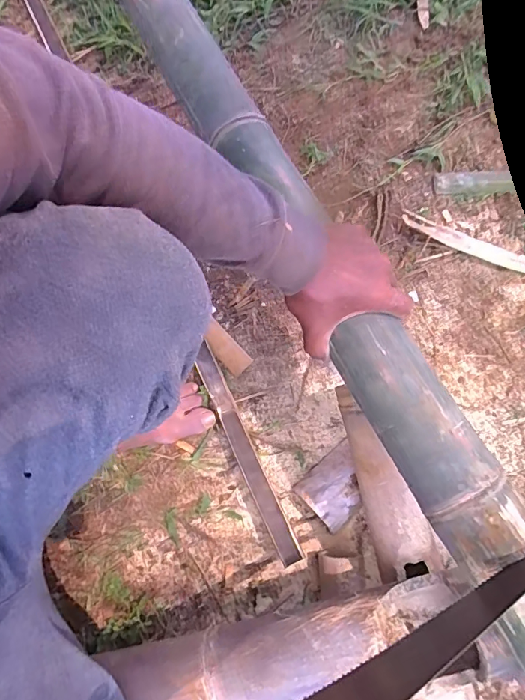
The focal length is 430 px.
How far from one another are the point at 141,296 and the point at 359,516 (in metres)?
0.499

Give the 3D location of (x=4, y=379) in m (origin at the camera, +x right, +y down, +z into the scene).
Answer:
(-0.132, 0.015, 0.216)

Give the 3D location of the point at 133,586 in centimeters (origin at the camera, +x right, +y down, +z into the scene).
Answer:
(-16.5, 30.2, 54.8)

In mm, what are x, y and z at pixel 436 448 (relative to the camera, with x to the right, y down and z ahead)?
(146, 84, 378)

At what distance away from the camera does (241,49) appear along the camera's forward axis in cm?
76.7

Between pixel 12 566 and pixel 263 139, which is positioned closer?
pixel 12 566

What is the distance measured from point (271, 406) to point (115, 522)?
25.9 centimetres

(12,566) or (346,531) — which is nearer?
(12,566)

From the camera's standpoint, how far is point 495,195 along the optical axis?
73.4 cm

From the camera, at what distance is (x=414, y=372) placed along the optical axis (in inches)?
15.42

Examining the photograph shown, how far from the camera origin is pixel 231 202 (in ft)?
1.024

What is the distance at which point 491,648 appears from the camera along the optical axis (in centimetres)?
41.5

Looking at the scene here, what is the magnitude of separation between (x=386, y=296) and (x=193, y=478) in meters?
0.363

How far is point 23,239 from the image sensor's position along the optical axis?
0.206m

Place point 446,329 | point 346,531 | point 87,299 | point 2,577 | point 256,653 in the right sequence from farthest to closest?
point 446,329
point 346,531
point 256,653
point 2,577
point 87,299

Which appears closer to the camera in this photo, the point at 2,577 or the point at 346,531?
the point at 2,577

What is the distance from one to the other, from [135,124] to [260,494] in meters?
0.452

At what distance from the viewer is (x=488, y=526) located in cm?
36.0

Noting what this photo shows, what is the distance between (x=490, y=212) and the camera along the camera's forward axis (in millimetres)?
730

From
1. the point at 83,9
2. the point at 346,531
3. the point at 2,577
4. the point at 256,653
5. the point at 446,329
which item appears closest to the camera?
the point at 2,577

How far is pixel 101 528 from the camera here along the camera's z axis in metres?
0.563

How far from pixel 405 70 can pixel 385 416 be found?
0.674 metres

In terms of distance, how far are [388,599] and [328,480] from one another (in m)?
0.152
